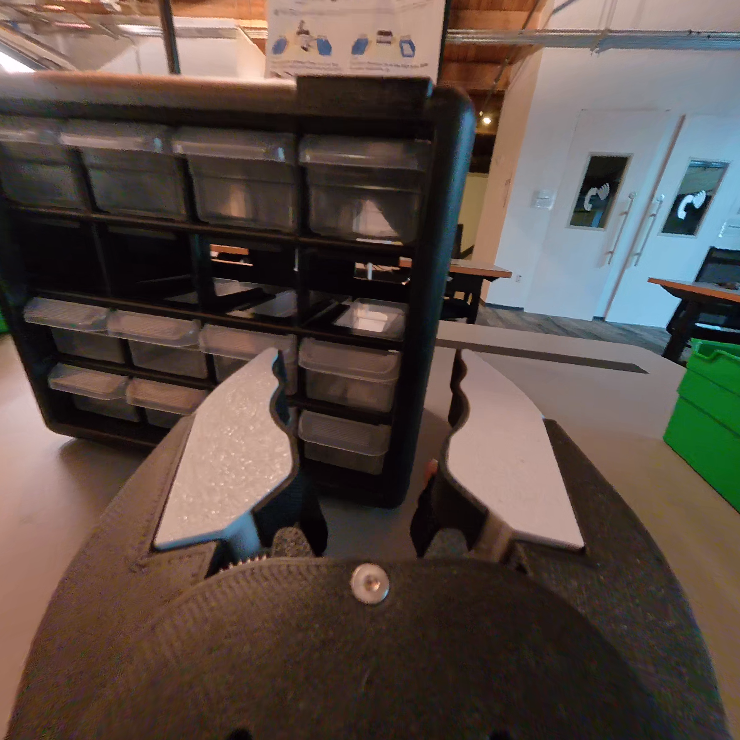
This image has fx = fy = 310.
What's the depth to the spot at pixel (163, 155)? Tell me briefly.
Estimated at 0.148 m.
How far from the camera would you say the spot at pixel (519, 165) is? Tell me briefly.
It's roughly 3.922 m from the lens.
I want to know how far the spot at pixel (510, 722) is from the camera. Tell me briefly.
I'd say 0.038 m.
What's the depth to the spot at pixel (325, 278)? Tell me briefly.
It's about 0.292 m away.
